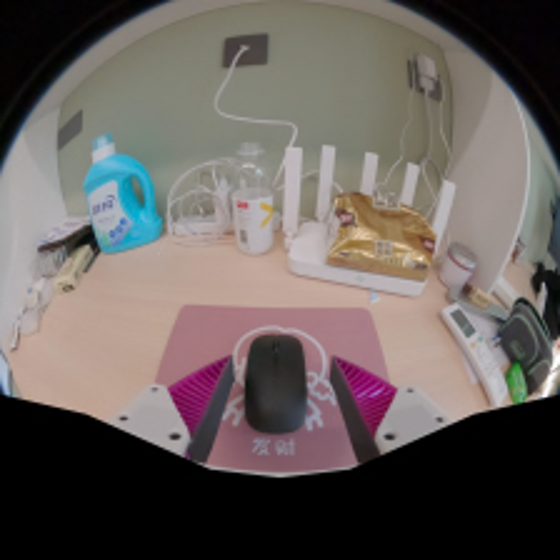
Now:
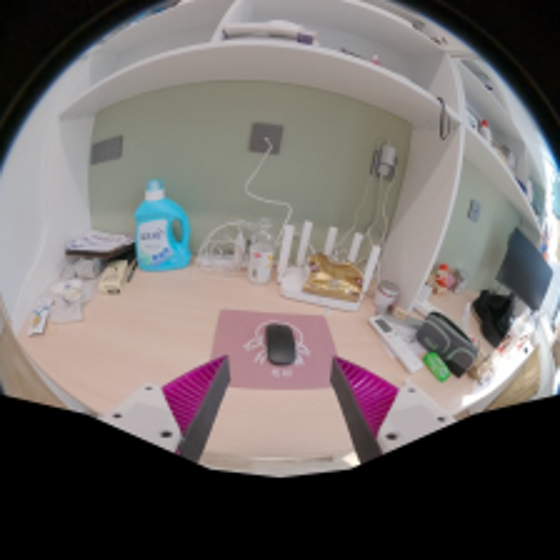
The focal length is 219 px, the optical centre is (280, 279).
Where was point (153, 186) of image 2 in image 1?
[101, 143]
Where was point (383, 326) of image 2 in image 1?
[461, 323]
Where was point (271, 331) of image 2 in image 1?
[259, 353]
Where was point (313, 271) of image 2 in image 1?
[345, 225]
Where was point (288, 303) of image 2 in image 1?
[303, 286]
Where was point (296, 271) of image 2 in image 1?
[315, 228]
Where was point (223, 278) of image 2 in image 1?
[201, 250]
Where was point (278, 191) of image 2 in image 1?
[275, 109]
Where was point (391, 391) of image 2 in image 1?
on the gripper
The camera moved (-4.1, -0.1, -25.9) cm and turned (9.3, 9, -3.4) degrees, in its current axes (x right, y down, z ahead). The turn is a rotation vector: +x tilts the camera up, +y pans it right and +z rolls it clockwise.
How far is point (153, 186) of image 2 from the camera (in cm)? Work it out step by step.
Match in image 1: (101, 143)
Lens distortion: too large to triangulate
Depth: about 49.3 cm
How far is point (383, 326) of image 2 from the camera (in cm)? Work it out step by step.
Match in image 1: (461, 323)
Lens distortion: too large to triangulate
Depth: about 51.4 cm
